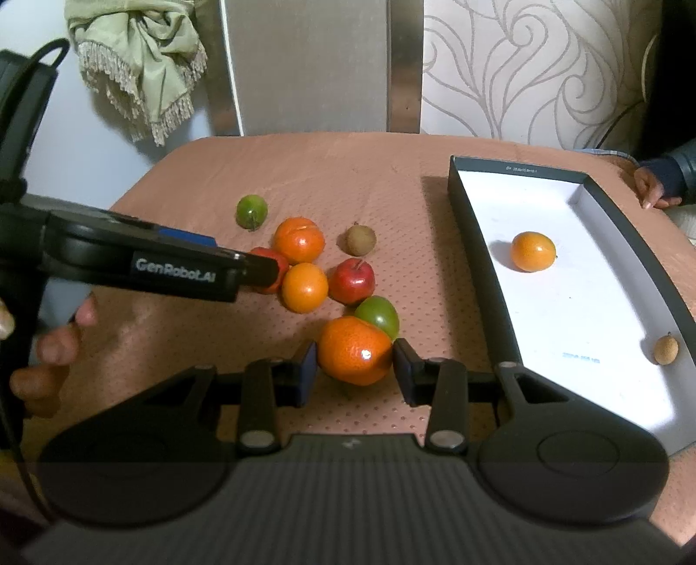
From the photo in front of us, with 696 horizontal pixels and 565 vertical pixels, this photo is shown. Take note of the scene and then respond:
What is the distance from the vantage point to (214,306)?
0.222 meters

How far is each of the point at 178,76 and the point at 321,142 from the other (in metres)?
0.295

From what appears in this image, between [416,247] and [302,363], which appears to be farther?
[416,247]

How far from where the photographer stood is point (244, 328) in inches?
8.19

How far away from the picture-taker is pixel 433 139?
0.450m

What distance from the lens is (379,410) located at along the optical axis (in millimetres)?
165

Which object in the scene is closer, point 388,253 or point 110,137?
point 388,253

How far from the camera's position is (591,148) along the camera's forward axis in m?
0.519

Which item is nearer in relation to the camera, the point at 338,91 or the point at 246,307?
the point at 246,307

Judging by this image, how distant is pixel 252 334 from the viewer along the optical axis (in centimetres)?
20.4

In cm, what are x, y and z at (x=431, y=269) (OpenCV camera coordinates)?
(6.0, 0.1, 24.5)

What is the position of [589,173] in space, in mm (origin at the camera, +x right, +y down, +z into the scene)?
(373, -148, 393)

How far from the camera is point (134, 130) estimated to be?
1.566ft

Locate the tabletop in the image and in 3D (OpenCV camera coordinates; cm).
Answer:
(392, 174), at (4.5, -10.7, 36.0)

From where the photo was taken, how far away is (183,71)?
1.453 ft

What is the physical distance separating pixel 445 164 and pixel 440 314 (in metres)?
0.241

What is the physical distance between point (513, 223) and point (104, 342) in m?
0.376

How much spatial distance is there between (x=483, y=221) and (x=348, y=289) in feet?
0.517
